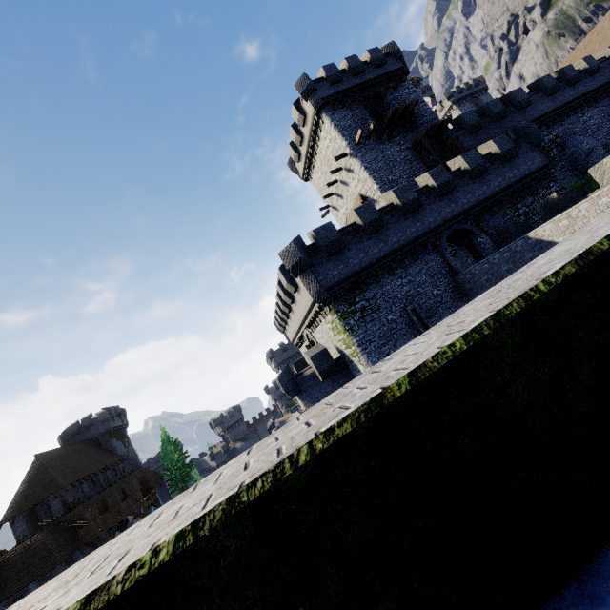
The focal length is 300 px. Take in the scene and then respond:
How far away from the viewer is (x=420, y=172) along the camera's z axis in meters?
26.9

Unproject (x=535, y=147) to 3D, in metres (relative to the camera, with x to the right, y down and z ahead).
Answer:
(16.92, -11.60, 22.42)

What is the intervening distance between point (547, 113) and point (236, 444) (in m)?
75.1

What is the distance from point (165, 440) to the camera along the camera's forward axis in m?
56.7

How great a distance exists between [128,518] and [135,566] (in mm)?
40971

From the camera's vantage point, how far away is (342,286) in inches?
706

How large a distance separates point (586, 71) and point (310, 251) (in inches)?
1369

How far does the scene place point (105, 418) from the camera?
50.5 meters

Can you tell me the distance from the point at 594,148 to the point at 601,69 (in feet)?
37.8

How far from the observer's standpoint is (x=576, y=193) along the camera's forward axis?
52.2ft

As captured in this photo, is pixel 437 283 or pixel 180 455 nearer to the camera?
pixel 437 283

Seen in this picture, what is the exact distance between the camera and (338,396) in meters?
1.97

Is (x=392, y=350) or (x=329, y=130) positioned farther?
(x=329, y=130)

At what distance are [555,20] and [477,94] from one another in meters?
30.0

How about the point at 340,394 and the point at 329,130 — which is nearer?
the point at 340,394

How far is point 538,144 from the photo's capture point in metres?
22.2

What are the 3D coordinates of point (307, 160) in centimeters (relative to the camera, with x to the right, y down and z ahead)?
(26, -1596, 3372)

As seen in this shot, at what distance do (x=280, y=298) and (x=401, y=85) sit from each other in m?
23.7

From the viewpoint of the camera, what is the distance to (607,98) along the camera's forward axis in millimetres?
29578

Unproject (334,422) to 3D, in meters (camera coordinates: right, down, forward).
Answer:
(0.13, 0.52, 1.36)

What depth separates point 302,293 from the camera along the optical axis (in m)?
20.3

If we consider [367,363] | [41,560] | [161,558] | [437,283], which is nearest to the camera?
[161,558]

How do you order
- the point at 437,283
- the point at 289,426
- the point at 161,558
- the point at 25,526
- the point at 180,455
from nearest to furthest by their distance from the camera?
the point at 161,558 → the point at 289,426 → the point at 437,283 → the point at 25,526 → the point at 180,455
